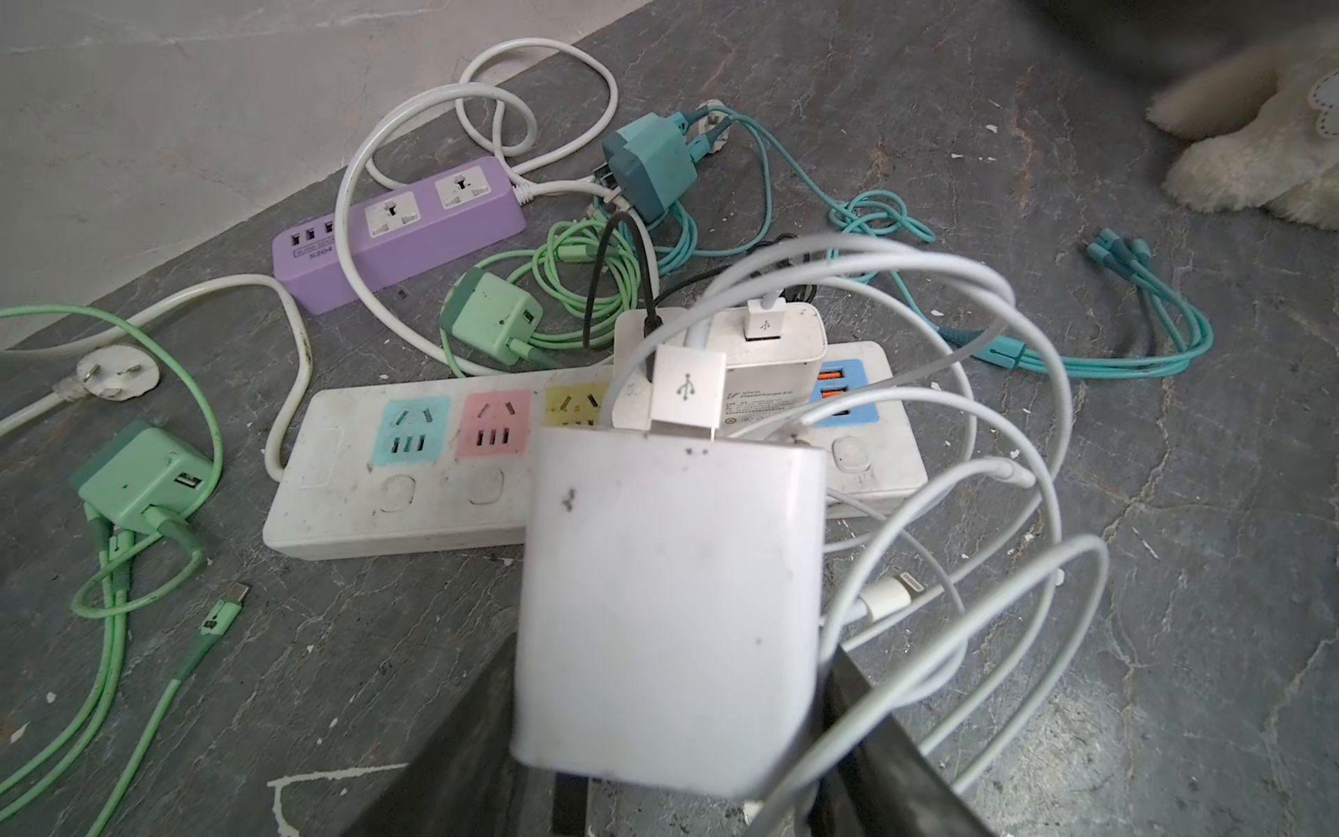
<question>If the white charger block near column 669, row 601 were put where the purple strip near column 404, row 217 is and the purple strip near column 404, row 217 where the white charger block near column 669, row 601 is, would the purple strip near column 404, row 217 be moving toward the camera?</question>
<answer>yes</answer>
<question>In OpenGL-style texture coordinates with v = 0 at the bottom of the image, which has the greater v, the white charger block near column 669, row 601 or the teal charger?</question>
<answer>the teal charger</answer>
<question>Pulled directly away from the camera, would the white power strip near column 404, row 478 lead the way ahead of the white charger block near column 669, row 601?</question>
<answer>yes</answer>
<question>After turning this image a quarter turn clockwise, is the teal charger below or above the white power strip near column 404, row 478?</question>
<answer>below</answer>
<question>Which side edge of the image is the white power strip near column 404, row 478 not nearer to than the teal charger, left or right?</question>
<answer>right</answer>
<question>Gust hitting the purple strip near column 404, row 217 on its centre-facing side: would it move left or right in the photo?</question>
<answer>left</answer>
